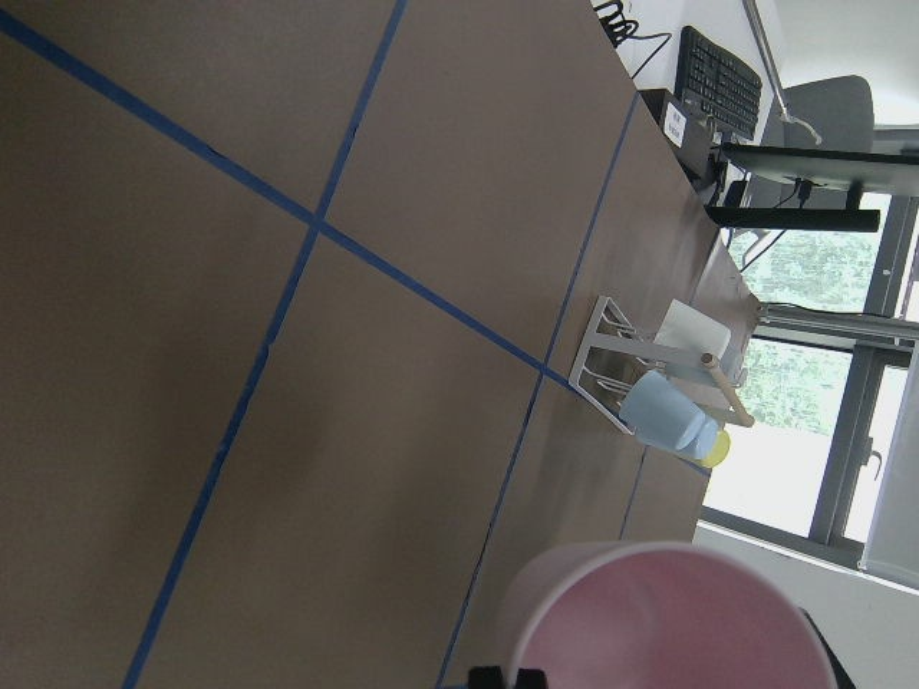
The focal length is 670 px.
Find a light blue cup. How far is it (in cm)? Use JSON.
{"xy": [665, 419], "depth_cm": 81.1}
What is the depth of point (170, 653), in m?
0.485
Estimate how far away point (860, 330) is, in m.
1.364
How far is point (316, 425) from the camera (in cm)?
55.7
